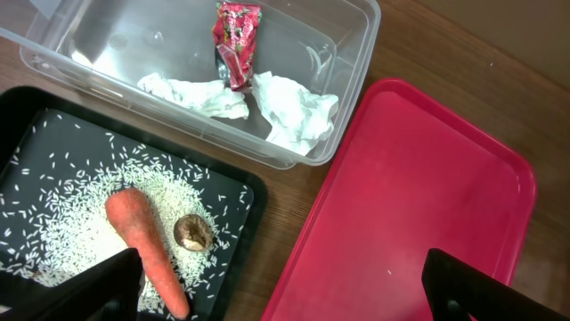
Measured sideways from the fingers, the position of the black tray at (27, 102) is 26.0 centimeters to the left.
From the fingertips, the distance to the carrot at (127, 206) comes to 23.7 centimeters.
The distance from the camera to the black tray at (27, 102) comes out to 28.7 centimeters.
